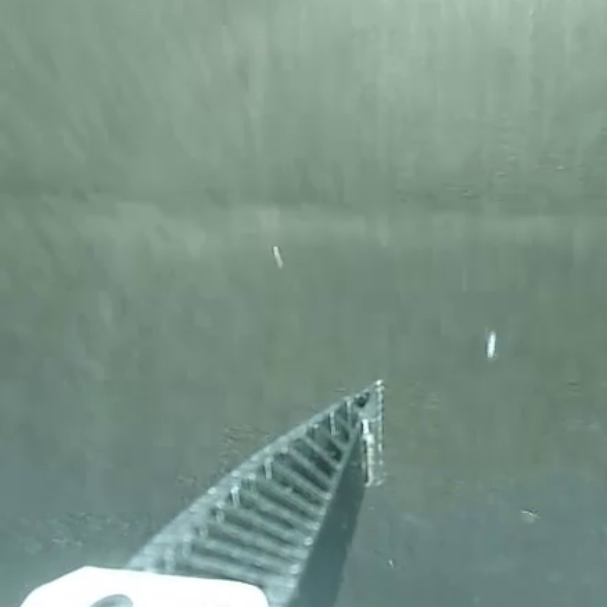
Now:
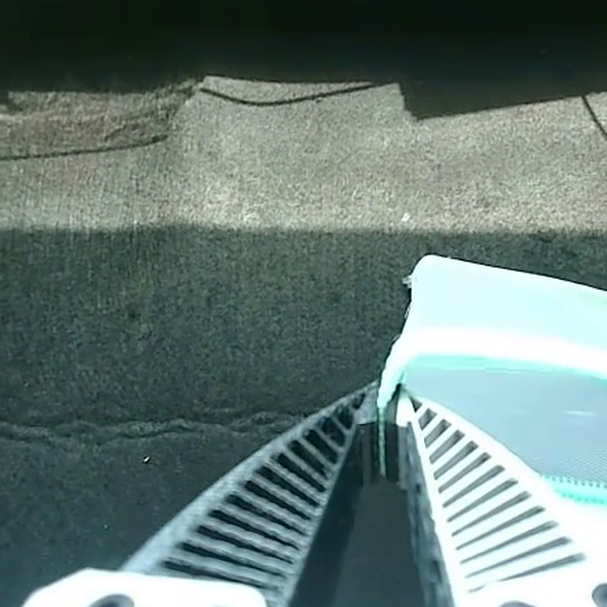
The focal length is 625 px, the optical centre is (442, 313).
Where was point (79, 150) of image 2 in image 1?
out of view
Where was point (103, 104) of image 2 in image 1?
out of view
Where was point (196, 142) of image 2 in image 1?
out of view
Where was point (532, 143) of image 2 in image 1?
out of view
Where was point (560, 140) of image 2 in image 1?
out of view
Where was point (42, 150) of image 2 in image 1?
out of view
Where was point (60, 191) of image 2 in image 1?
out of view
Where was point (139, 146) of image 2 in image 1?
out of view
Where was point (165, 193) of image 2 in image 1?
out of view
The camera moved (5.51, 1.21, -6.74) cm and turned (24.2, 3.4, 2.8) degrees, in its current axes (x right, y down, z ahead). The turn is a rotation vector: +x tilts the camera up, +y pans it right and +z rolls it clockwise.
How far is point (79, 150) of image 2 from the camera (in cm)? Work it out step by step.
Same point in image 1: out of view, so can't triangulate
Depth ≈ 34.6 cm
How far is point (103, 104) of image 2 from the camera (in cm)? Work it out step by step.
Same point in image 1: out of view, so can't triangulate
Depth ≈ 35.4 cm
